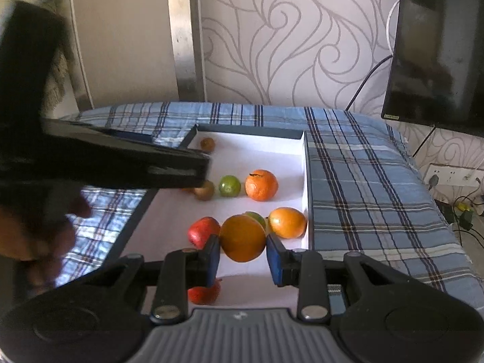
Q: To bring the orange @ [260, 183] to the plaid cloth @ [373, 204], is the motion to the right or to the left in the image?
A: right
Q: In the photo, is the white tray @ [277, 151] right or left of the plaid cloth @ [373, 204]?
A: left
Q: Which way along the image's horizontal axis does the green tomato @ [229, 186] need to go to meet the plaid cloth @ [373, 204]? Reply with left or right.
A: right
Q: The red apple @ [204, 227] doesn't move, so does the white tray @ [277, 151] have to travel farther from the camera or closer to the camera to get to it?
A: closer
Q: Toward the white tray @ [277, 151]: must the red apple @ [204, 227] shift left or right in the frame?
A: right
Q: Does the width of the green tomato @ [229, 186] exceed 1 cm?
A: yes
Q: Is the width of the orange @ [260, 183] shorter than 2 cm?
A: no
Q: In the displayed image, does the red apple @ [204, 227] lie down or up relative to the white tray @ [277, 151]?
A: down
